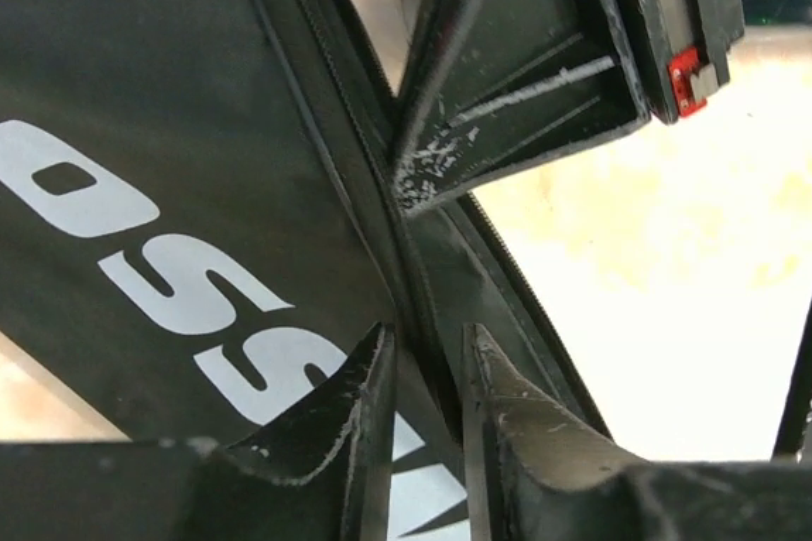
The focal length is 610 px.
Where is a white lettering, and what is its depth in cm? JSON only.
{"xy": [108, 206], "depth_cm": 21.9}
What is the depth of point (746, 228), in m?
0.370
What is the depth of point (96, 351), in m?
0.221
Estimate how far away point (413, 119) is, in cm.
16.6
